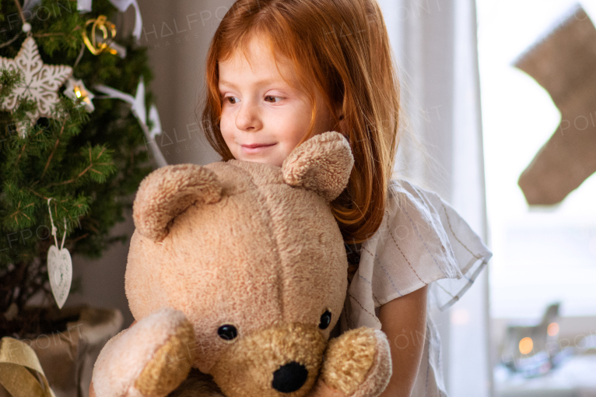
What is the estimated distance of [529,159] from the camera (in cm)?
171

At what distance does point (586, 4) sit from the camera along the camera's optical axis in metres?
1.71

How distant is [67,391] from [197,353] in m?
0.42

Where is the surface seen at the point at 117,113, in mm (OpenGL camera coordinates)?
(-282, 133, -1127)

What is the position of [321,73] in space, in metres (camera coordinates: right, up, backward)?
(0.03, 0.15, -0.86)

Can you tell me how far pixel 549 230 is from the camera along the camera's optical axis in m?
1.75

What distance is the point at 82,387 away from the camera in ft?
3.37

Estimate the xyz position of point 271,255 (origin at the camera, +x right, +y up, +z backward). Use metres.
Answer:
(-0.02, -0.05, -0.66)

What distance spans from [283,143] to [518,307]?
1.11 m

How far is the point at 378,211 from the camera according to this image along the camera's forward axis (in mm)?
862

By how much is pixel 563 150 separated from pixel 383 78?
0.84m

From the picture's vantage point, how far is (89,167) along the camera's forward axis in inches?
36.5

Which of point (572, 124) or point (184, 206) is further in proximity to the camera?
point (572, 124)

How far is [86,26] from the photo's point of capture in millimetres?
1037

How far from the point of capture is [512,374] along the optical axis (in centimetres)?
158

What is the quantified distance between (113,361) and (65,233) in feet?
0.97

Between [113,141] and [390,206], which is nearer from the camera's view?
[390,206]

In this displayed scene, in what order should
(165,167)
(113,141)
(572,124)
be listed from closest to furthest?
1. (165,167)
2. (113,141)
3. (572,124)

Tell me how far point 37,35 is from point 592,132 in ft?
3.98

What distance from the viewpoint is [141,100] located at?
1.08 m

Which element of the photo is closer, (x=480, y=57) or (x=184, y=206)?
(x=184, y=206)

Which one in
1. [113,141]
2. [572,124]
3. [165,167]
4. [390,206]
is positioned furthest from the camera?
[572,124]

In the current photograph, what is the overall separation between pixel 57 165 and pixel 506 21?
1.16 m
